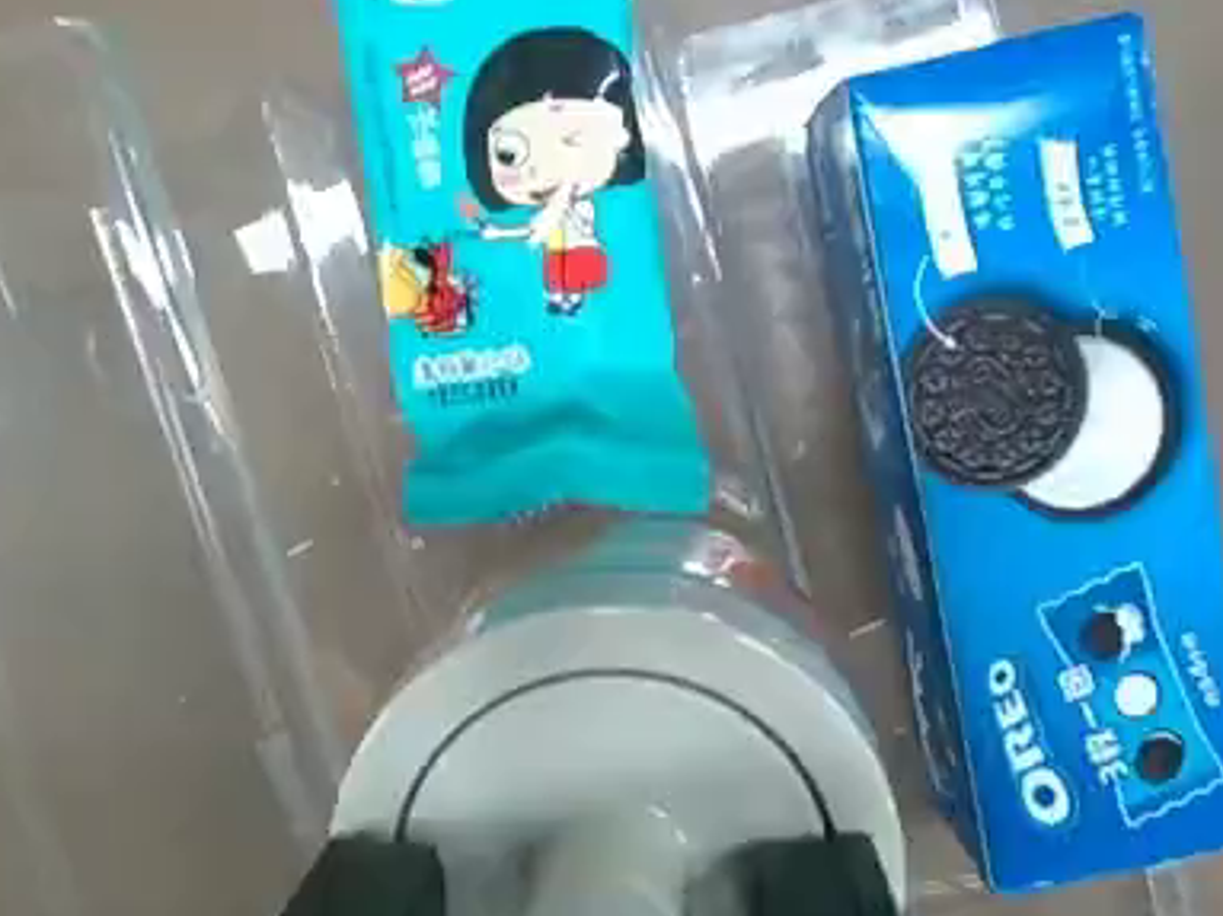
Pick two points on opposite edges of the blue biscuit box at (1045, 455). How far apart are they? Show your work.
True size ≈ 17.2 cm
Edge pixels: (967, 51), (1126, 869)
Size in pixels = √((1126 − 967)² + (869 − 51)²) = 833 px
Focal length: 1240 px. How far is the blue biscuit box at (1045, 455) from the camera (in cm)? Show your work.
Distance from the camera = focal length × true size / size in pixels = 1240 × 17.2 / 833 = 25.6 cm
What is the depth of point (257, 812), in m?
0.342
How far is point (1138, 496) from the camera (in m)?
0.251
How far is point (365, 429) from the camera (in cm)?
32.7
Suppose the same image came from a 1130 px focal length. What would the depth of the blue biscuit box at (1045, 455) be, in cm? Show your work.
Distance from the camera = focal length × true size / size in pixels = 1130 × 17.2 / 833 = 23.3 cm
